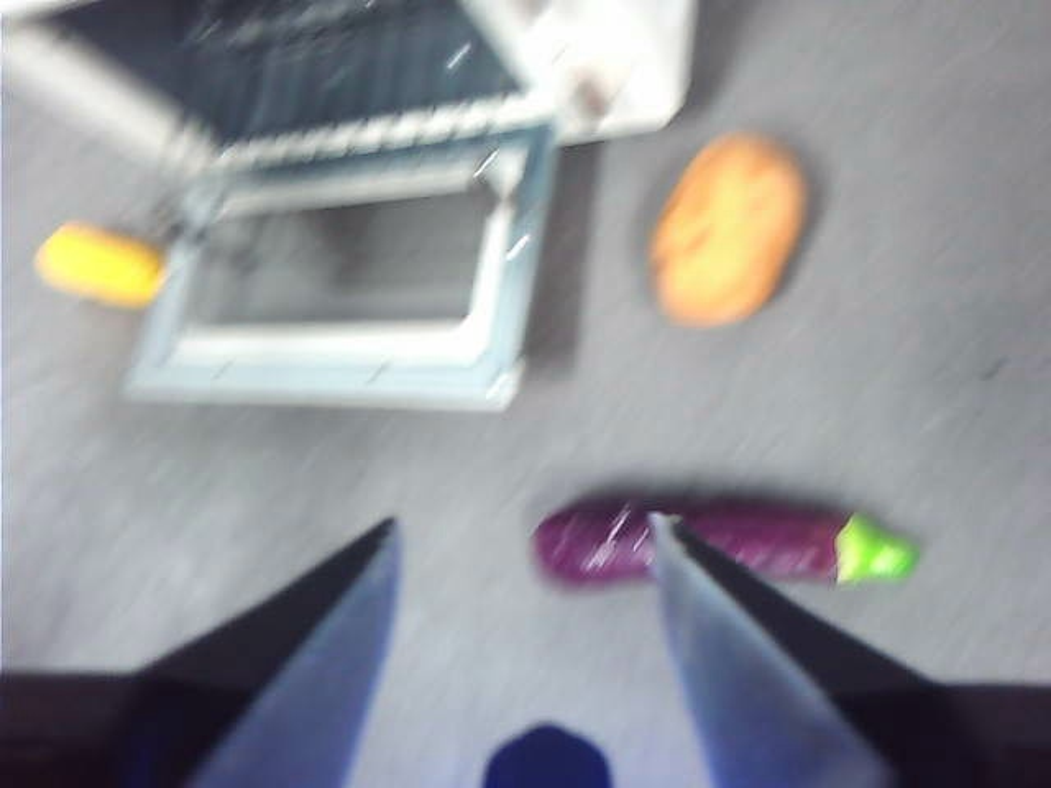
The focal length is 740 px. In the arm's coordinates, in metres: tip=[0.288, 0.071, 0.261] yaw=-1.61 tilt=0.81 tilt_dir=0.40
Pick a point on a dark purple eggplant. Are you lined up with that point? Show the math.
Dark purple eggplant: at (767, 539)
Spot straight below the gripper: (752, 612)
Gap right in the image ≈ 0.015 m
Gap up in the image ≈ 0.029 m
Image right, in the arm's axes = (cos(yaw), sin(yaw)) = (cos(-1.61), sin(-1.61)) = (-0.039, -0.999)
Image up, in the arm's axes = (-sin(yaw), cos(yaw)) = (0.999, -0.039)
Move = gap right × image right + gap up × image up = 0.015 × (-0.039, -0.999) + 0.029 × (0.999, -0.039) = (0.028, -0.016) m
Goal = tip + move = (0.288, 0.071) + (0.028, -0.016) = (0.316, 0.055) m
Distance to move = √(0.028² + (-0.016)²) = 0.032 m
Lined up (within 0.02 m)? 0.032 ≥ 0.02, so no
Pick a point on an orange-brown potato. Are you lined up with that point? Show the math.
Orange-brown potato: at (726, 227)
Spot straight below the gripper: (752, 612)
Gap right in the image ≈ 0.013 m (measured parallel to the ground, though from here the point appears left of the landing spot)
Gap up in the image ≈ 0.169 m
Image right, in the arm's axes = (cos(yaw), sin(yaw)) = (cos(-1.61), sin(-1.61)) = (-0.039, -0.999)
Image up, in the arm's axes = (-sin(yaw), cos(yaw)) = (0.999, -0.039)
Move = gap right × image right + gap up × image up = 0.013 × (-0.039, -0.999) + 0.169 × (0.999, -0.039) = (0.168, -0.020) m
Goal = tip + move = (0.288, 0.071) + (0.168, -0.020) = (0.456, 0.051) m
Distance to move = √(0.168² + (-0.020)²) = 0.169 m
Lined up (within 0.02 m)? 0.169 ≥ 0.02, so no
